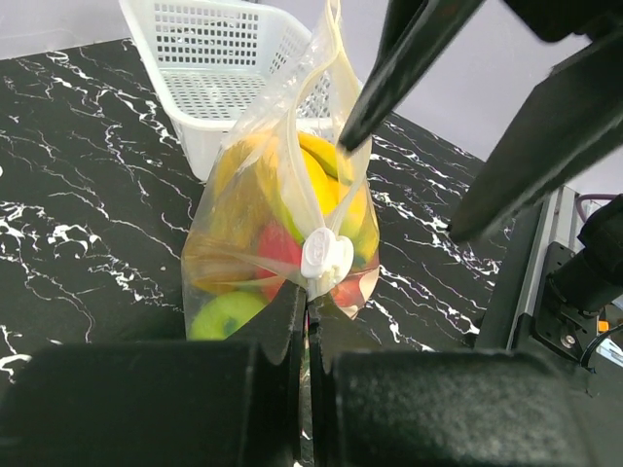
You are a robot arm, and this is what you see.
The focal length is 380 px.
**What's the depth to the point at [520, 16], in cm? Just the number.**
12.1

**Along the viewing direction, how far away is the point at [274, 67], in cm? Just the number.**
65.1

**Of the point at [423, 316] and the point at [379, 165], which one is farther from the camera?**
point at [379, 165]

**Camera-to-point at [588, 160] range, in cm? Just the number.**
8.6

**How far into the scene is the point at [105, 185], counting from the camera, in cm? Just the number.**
41.0

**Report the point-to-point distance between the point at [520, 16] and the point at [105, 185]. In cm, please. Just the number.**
41.1

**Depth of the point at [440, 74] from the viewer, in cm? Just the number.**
70.6

